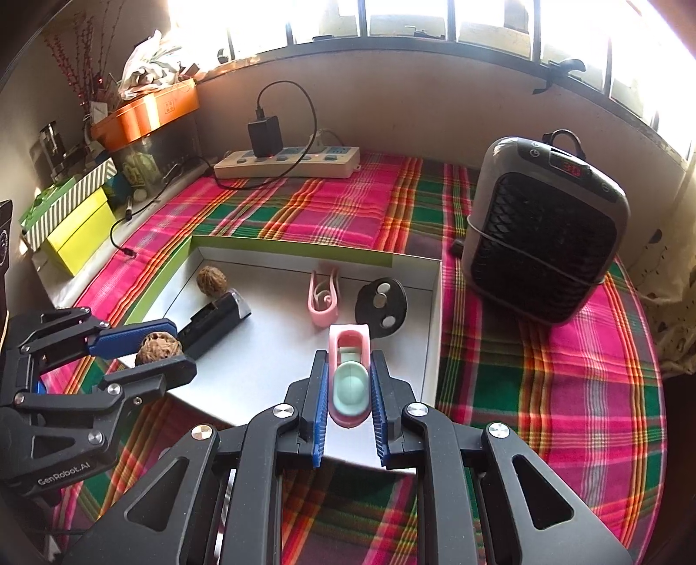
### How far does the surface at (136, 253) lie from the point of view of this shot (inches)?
11.4 in

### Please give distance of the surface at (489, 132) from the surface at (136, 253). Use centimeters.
56.7 cm

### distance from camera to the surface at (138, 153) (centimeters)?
36.0 cm

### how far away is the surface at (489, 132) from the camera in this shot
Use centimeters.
33.1 cm

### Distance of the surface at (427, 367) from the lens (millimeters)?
171 mm

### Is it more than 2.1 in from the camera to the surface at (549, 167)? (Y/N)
Y

